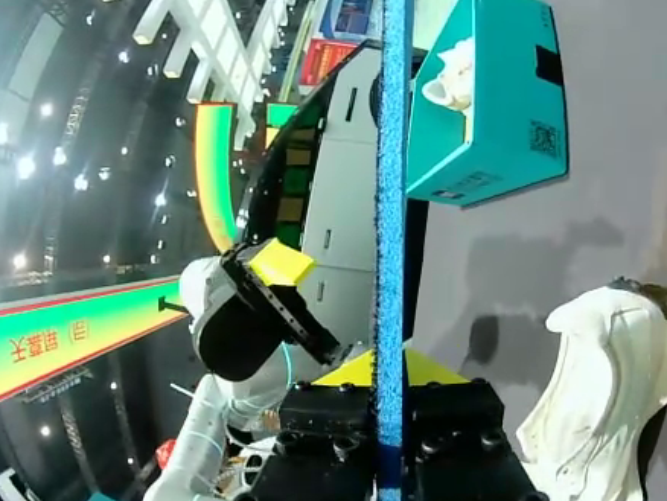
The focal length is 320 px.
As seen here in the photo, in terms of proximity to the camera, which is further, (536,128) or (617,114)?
(536,128)

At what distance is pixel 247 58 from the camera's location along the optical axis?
662.9 cm

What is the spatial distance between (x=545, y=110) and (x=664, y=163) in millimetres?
181

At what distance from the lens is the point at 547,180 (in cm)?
35.4

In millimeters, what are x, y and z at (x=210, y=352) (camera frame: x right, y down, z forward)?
(-109, 88, 257)

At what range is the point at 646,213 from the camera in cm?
18.4

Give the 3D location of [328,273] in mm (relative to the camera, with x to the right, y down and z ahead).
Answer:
(-45, 183, 2615)

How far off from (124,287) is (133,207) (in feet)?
5.074

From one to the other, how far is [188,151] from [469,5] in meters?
7.264

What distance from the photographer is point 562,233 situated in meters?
0.317

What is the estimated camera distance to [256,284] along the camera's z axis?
0.871 ft

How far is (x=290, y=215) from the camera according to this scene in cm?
273.8

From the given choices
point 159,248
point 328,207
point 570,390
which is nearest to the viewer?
point 570,390

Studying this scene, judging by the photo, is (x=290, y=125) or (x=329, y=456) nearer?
(x=329, y=456)

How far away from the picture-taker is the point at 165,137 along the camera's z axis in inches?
235.28

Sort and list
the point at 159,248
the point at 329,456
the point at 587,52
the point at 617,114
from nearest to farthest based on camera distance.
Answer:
the point at 329,456, the point at 617,114, the point at 587,52, the point at 159,248

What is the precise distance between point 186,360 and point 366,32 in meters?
8.214

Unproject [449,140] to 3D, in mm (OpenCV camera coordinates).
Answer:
(261, -252, 674)

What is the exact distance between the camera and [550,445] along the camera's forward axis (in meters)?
0.175

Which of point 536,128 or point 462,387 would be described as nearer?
point 462,387

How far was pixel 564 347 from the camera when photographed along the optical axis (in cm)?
19.4

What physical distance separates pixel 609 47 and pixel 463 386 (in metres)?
0.398

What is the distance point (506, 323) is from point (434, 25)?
15.691ft
